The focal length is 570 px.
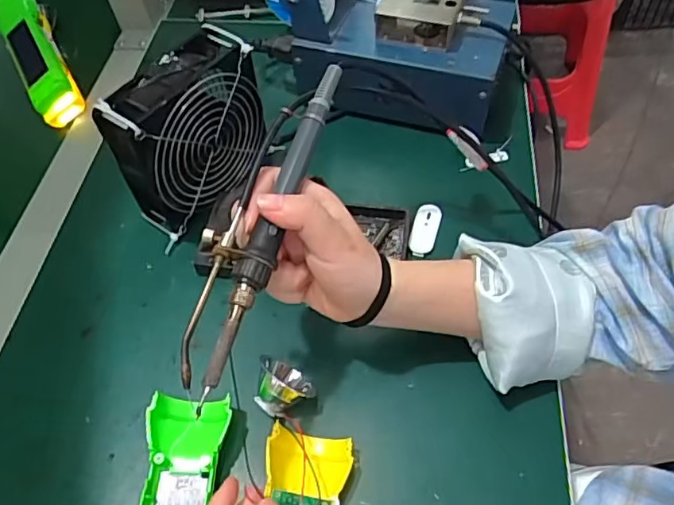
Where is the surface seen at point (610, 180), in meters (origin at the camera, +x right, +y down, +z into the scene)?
(0.700, -0.184, 1.464)

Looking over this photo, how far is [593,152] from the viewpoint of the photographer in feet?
4.96

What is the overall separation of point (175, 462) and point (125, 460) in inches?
1.38

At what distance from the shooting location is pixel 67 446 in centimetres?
37.3

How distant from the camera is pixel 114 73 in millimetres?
624

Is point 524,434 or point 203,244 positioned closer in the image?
point 524,434

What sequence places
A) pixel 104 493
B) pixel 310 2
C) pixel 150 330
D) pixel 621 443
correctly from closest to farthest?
1. pixel 104 493
2. pixel 150 330
3. pixel 310 2
4. pixel 621 443

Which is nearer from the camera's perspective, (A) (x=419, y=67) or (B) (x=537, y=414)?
(B) (x=537, y=414)

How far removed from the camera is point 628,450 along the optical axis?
3.417ft

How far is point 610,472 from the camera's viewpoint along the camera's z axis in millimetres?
488

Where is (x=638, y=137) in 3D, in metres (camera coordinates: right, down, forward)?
(0.813, -0.310, 1.544)

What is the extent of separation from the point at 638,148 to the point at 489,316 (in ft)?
4.62

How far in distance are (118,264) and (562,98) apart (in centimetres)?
129.7

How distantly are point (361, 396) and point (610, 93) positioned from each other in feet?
5.15

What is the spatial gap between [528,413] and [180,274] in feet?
0.90

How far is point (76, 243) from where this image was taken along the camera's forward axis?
1.534 feet

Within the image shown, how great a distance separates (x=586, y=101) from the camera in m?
1.46

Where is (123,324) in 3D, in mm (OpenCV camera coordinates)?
(-160, 54, 429)

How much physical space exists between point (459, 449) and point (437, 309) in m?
0.09

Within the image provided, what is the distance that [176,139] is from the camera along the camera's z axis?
40.7cm

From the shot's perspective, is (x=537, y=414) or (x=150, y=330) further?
(x=150, y=330)

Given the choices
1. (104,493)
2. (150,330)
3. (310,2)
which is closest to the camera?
(104,493)

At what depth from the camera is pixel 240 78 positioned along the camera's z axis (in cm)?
43.1
